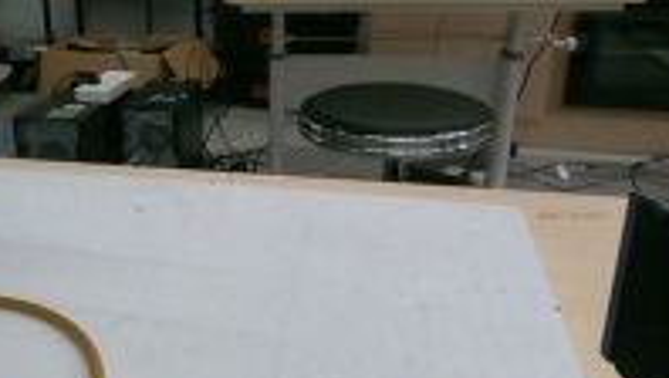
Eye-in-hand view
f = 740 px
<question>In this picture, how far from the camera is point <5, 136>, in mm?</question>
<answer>Approx. 2551 millimeters</answer>
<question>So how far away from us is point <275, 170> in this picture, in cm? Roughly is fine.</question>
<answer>Approx. 198 centimeters</answer>
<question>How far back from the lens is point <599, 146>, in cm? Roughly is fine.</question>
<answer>Approx. 262 centimeters</answer>
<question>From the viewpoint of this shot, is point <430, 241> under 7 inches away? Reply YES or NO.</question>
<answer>NO</answer>
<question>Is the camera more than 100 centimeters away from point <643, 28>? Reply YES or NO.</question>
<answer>YES</answer>
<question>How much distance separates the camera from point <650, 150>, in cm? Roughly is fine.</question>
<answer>Approx. 261 centimeters</answer>
